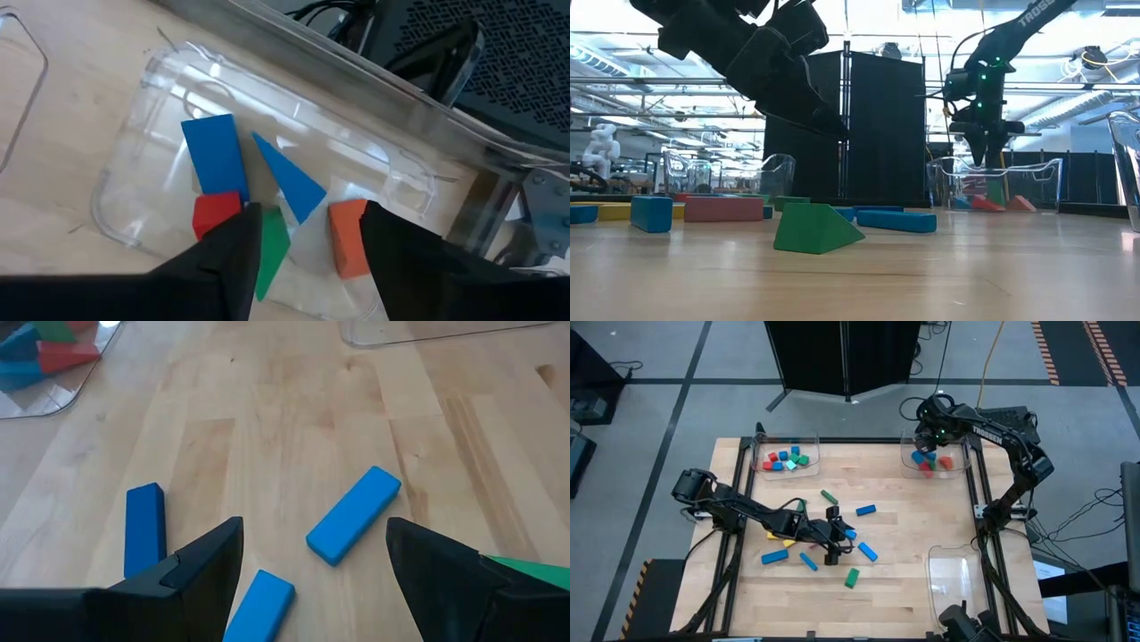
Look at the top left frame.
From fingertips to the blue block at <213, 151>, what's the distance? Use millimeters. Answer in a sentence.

The distance separating the blue block at <213, 151> from the fingertips is 93 millimeters.

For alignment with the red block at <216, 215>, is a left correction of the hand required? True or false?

true

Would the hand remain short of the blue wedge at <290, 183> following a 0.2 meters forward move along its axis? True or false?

false

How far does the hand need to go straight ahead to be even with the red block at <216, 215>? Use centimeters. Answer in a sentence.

Measured along the approach axis, the fingertips are short of the red block at <216, 215> by 6.3 centimeters.

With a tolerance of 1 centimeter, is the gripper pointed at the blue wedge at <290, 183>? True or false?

false

